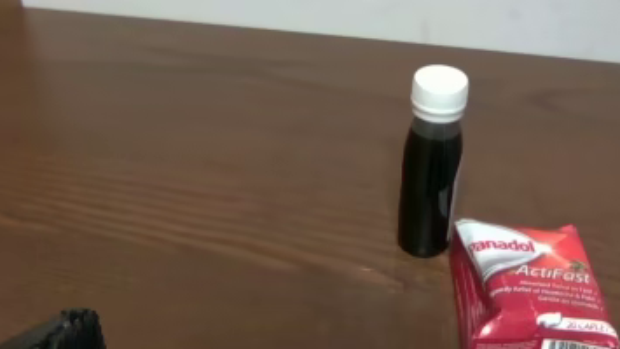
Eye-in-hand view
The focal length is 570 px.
Find the distance between pixel <0, 339> and the camera.
[A] 19.6 in [B] 49.7 in [C] 12.3 in [D] 31.2 in
C
So how far away from us is pixel <404, 11> in this picture?
[A] 50.2 in [B] 109.4 in [C] 23.0 in
C
Does pixel <461, 103> or pixel <172, 177> sit farther from the camera?
[A] pixel <172, 177> [B] pixel <461, 103>
A
